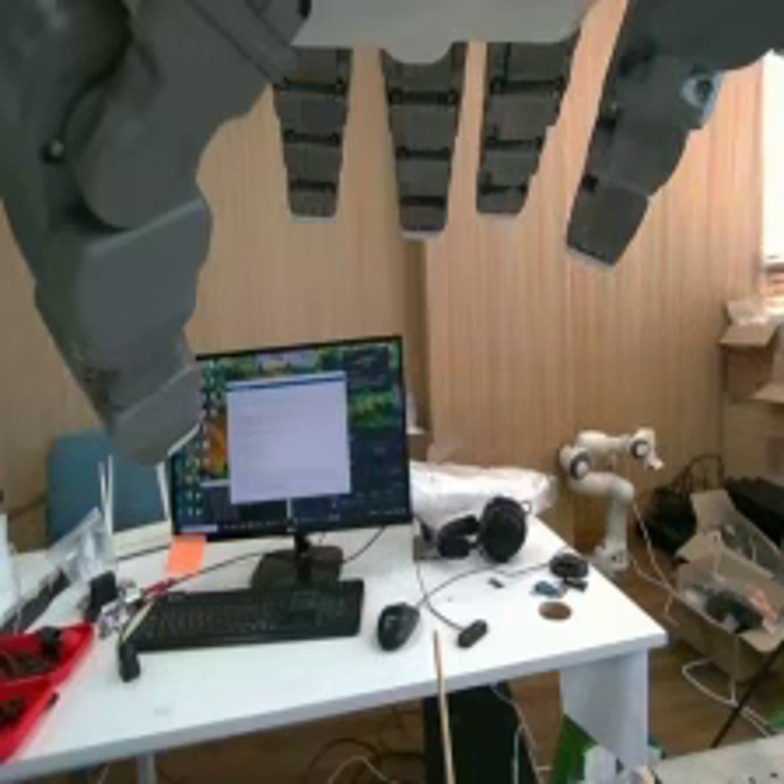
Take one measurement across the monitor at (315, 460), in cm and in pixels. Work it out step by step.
Real size ~ 54.7 cm
Endpoints: (172, 473), (406, 453)
Size in pixels = sqrt((406 - 172)**2 + (473 - 453)**2) = 235 px
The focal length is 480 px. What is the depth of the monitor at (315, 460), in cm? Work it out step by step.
Distance = focal length * real size / size in pixels = 480 * 54.7 / 235 = 111.7 cm
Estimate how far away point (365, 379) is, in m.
1.109
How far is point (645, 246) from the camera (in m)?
2.807
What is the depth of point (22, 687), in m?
0.780
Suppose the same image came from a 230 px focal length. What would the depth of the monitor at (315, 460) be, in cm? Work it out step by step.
Distance = focal length * real size / size in pixels = 230 * 54.7 / 235 = 53.5 cm
